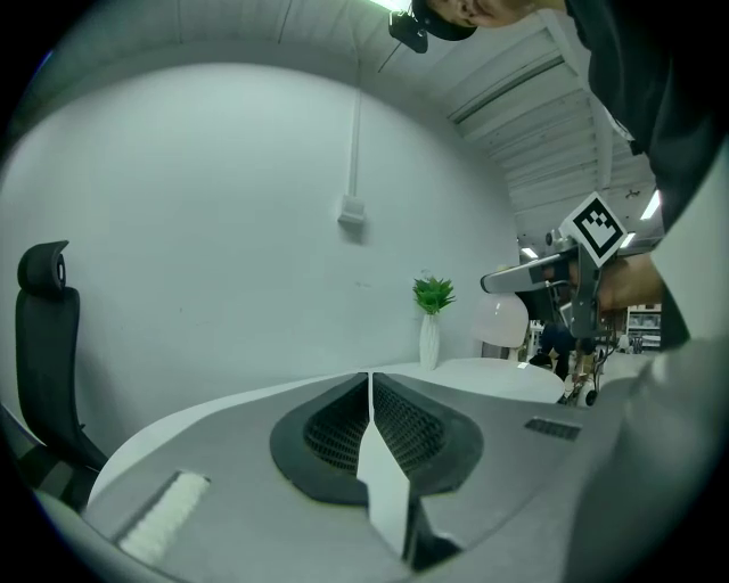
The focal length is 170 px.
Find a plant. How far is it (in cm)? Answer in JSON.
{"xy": [431, 292], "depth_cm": 57.7}
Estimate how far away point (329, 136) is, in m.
0.564
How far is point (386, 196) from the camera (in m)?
0.681
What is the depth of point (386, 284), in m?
0.673
